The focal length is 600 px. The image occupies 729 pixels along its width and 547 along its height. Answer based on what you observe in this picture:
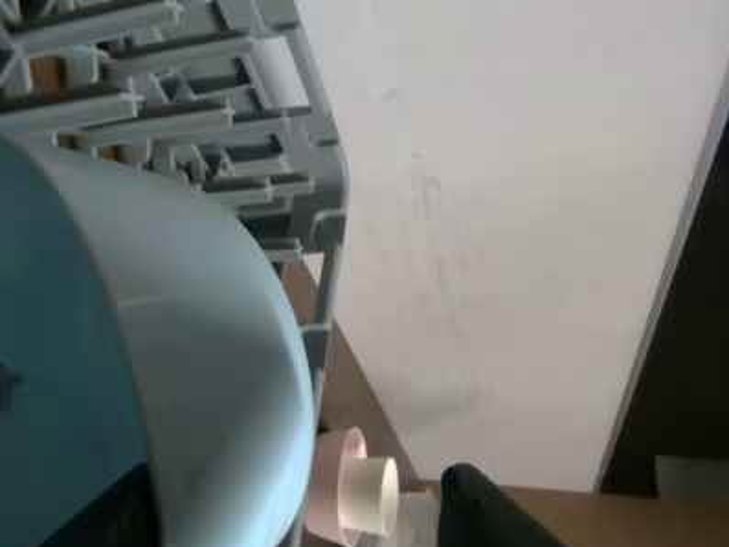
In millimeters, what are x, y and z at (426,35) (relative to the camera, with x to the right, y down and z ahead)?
(40, -159, 408)

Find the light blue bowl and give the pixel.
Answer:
[129,323]

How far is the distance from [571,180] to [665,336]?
373mm

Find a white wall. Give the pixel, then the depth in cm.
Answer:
(535, 175), 51.4 cm

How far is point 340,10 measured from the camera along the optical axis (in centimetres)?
39.4

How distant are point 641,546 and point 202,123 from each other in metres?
1.269

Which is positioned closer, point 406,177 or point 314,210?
point 314,210

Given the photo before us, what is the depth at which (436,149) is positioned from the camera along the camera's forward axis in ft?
1.626

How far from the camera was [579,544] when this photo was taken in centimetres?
123.1

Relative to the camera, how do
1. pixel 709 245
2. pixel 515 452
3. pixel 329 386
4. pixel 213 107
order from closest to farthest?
1. pixel 213 107
2. pixel 709 245
3. pixel 329 386
4. pixel 515 452

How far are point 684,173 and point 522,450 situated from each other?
0.740 meters

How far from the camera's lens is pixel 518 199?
53.9 cm

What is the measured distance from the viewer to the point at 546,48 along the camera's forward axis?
16.29 inches

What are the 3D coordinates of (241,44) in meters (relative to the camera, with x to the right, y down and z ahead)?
(-0.062, -0.114, 0.294)

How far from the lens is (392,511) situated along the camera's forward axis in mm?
608

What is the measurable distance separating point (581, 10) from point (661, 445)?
976 millimetres

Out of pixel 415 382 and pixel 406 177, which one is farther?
pixel 415 382

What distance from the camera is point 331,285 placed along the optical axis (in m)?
0.396

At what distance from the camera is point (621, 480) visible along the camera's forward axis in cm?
125.3
